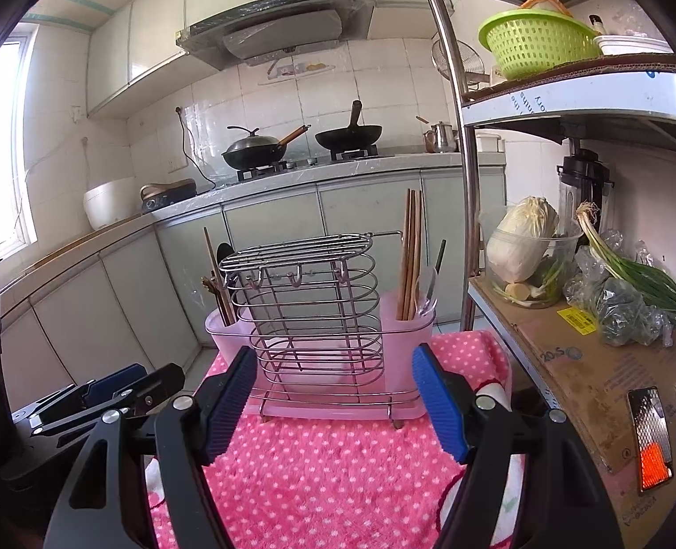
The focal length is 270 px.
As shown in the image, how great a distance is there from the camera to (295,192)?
98.2 cm

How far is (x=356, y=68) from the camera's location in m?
1.214

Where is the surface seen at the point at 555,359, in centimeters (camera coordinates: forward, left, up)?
(29.6, -32.7, -12.6)

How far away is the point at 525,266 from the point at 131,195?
1567 mm

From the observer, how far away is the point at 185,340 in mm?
1183

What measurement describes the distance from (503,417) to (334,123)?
157.3cm

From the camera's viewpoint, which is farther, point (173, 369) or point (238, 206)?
point (238, 206)

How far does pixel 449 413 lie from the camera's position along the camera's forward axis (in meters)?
0.074

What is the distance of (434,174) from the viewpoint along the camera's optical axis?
3.075 feet

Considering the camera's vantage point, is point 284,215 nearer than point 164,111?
Yes

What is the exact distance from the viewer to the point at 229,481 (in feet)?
0.824

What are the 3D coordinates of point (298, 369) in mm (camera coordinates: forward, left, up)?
(383, 59, -140)

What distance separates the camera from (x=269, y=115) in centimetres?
133.8

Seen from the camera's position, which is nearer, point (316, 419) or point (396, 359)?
point (396, 359)

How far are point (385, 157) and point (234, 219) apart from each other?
631 millimetres

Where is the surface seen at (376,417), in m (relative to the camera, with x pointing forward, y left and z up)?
(0.326, -0.053, -0.191)

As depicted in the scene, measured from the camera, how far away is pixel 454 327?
1.190 m

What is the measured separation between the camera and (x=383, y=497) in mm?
221

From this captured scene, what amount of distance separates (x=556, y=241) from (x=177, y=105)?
1979mm

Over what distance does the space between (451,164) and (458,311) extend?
0.669 meters

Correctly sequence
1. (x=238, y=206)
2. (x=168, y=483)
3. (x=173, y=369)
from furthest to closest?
1. (x=238, y=206)
2. (x=173, y=369)
3. (x=168, y=483)

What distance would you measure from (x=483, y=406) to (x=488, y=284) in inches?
20.90

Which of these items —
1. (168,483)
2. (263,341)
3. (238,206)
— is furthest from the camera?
(238,206)
